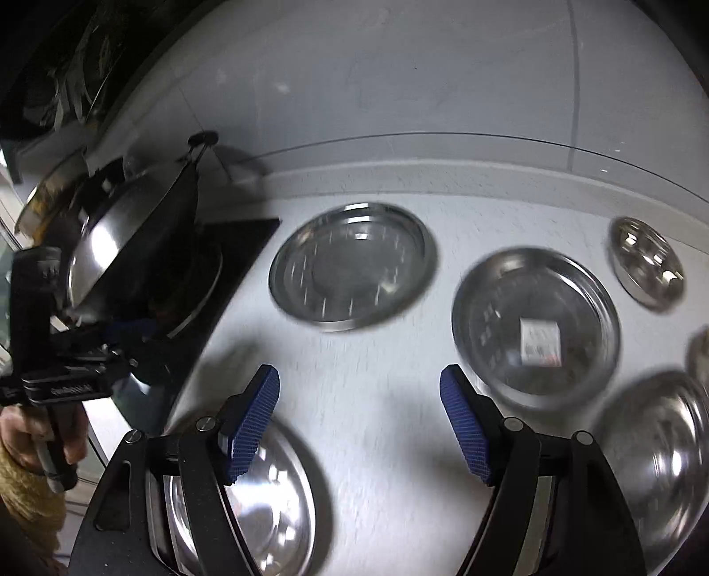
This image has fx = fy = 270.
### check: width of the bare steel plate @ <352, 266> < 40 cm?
yes

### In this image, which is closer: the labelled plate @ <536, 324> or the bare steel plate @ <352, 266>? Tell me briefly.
That's the labelled plate.

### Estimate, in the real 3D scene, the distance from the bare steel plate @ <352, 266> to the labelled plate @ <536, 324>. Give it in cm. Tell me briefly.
~21 cm

